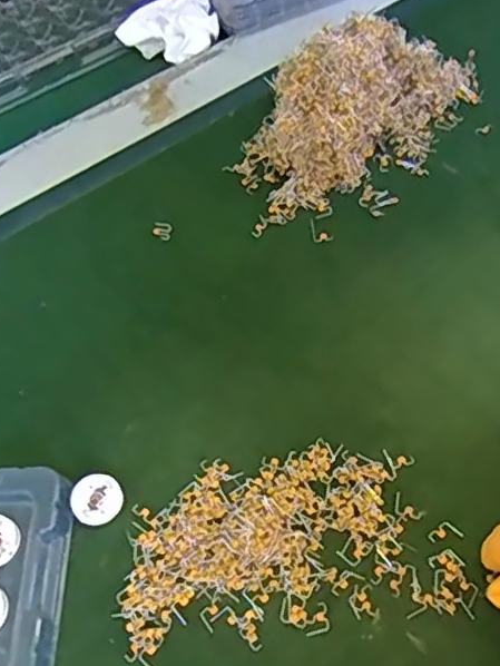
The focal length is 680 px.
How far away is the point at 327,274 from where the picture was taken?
385mm

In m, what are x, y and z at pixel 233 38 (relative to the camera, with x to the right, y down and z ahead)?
(-0.012, -0.216, 0.511)

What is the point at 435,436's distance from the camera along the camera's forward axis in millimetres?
329

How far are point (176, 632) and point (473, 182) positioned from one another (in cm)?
30.6

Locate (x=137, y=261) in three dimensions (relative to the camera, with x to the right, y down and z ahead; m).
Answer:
(-0.066, -0.042, 0.405)

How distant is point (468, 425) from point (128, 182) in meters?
0.256

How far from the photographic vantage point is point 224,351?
0.369 meters

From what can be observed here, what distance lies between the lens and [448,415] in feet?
1.095

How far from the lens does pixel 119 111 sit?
47.7 cm

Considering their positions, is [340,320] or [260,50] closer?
[340,320]

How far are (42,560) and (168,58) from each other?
354mm

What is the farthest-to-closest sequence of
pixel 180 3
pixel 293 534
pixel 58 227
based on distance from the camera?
pixel 180 3
pixel 58 227
pixel 293 534

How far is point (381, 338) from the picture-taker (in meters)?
0.360

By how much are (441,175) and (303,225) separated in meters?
0.094

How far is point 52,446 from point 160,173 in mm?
190

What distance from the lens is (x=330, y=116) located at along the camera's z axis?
15.98 inches

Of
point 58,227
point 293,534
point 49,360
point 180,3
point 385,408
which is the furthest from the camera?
point 180,3

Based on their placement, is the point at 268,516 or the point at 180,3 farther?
the point at 180,3

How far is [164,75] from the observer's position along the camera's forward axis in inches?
19.51

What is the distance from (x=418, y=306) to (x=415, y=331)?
0.016m

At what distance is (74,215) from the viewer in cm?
42.8

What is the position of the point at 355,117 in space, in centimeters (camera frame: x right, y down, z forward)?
(6.3, -12.8, 41.0)

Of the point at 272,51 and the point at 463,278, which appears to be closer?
the point at 463,278
